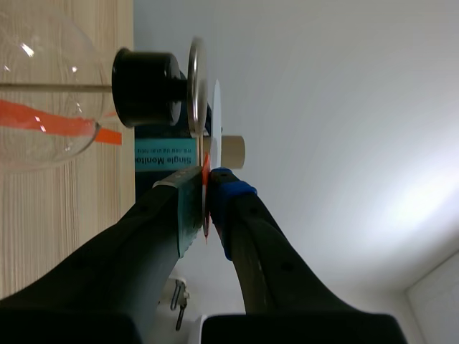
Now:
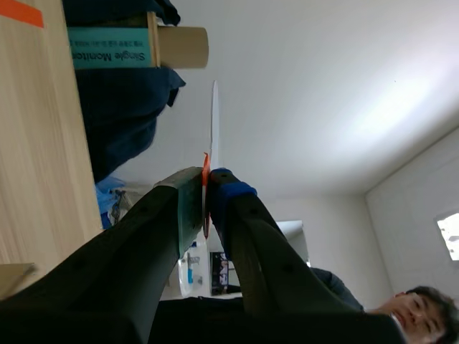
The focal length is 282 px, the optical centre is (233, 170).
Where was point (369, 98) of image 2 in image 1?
[397, 189]
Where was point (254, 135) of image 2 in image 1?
[283, 223]
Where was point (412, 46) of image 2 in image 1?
[432, 143]
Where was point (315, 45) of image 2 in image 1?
[339, 143]
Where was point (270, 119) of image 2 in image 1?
[298, 208]
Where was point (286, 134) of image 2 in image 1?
[315, 223]
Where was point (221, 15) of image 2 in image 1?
[254, 120]
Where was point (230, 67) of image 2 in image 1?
[261, 161]
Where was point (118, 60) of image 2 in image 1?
[169, 163]
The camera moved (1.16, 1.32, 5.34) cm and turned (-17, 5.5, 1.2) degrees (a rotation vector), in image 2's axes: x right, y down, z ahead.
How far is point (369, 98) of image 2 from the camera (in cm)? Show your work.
Same point in image 1: (397, 189)
Lens distortion: small
Without the rotation = (397, 189) rotated by (17, -5.5, -1.2) degrees = (366, 102)
Parallax in y = 102 − 98 = 4 px, too small to triangulate
Depth by eye ≈ 134.2 cm
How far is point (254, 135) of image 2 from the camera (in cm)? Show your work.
Same point in image 1: (283, 223)
Lens distortion: small
Without the rotation = (283, 223) rotated by (17, -5.5, -1.2) degrees = (255, 138)
Parallax in y = 138 − 135 = 3 px, too small to triangulate
Depth by eye ≈ 157.6 cm
